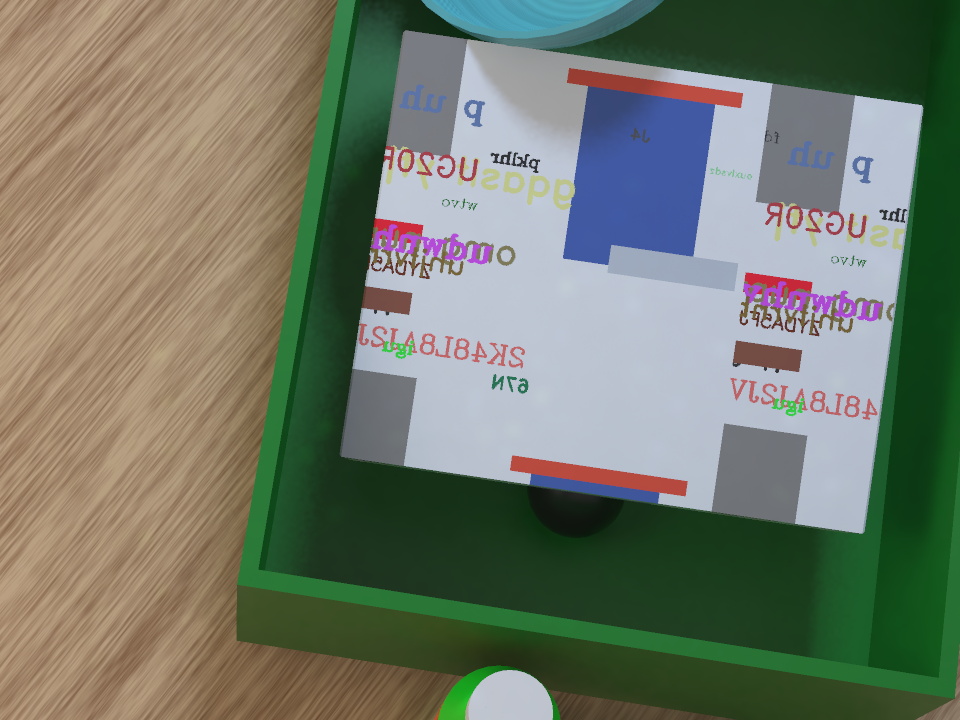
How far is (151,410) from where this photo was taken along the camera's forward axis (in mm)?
1046

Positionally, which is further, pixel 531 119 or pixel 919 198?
pixel 919 198

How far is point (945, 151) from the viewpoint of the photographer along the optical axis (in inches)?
41.51

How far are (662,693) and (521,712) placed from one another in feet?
0.362

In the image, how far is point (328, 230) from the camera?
3.513ft

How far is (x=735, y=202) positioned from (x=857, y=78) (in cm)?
17.7

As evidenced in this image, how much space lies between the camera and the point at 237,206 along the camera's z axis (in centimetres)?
107.3

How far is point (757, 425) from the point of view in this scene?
37.64 inches

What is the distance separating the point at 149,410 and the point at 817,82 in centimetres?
32.0

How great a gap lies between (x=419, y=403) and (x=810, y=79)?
0.263m

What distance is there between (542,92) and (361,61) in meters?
0.150

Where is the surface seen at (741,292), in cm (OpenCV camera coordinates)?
(9.8, -2.5, 95.9)

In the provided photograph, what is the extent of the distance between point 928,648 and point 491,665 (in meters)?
0.168

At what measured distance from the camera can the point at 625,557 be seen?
3.427 feet

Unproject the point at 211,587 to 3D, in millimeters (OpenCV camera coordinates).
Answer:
(-107, 91, 1029)

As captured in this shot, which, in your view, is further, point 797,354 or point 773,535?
point 773,535

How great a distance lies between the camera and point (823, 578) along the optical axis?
3.445 feet

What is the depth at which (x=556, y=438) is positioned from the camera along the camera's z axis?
956 mm

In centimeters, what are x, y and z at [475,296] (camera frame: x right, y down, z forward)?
(-0.2, -2.4, 96.0)

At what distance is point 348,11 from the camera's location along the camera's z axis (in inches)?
38.26
